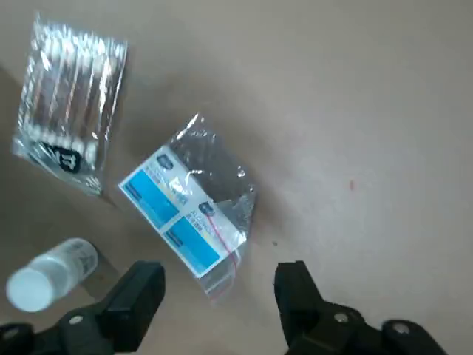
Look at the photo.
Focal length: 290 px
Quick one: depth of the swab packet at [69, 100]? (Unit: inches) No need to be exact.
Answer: 9 in
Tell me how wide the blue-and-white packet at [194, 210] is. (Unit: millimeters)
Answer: 95 mm
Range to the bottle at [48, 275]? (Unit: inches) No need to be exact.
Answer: 8 in
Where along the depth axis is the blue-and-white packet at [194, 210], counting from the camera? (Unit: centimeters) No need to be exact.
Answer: 25 cm
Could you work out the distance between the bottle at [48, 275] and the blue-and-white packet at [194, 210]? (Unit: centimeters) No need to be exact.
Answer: 11 cm
